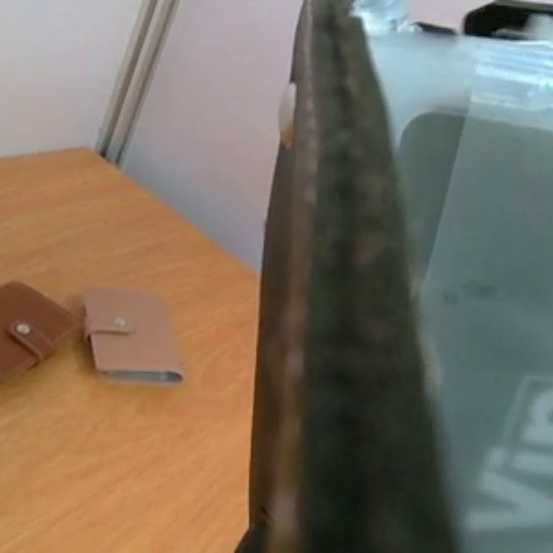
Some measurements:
Where should a robot be, right or left of the dark brown wallet located at (x=8, y=330), to pull it away from the side edge of the picture it's nearest?
Answer:
Right.
Sweeping the tan wallet located at (x=127, y=321) away from the dark brown wallet located at (x=8, y=330) means moving it which way in the image, left or right?
Answer:
Right.
